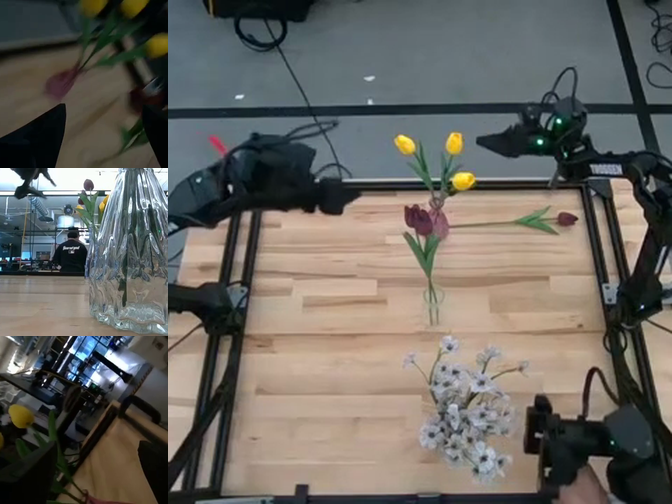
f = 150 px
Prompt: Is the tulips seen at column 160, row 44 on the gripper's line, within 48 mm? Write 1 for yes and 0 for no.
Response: 0

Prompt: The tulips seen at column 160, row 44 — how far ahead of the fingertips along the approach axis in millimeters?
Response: 179 mm

